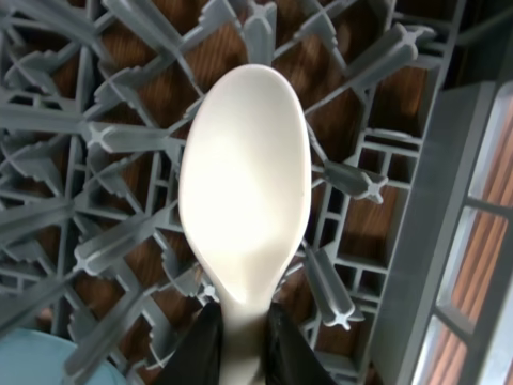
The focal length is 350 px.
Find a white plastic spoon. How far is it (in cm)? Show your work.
Pixel: (246, 182)
Endpoints: (182, 224), (307, 224)
Size in the image = 307 - 182 = 125 px
Actual size ≈ 3.5 cm
Depth = focal length * actual size / size in the image = 350 * 3.5 / 125 = 9.8 cm
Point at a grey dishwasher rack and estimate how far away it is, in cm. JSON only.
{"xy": [33, 119], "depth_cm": 16.7}
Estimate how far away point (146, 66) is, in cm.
20.3
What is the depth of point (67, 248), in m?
0.22
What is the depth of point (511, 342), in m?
0.12
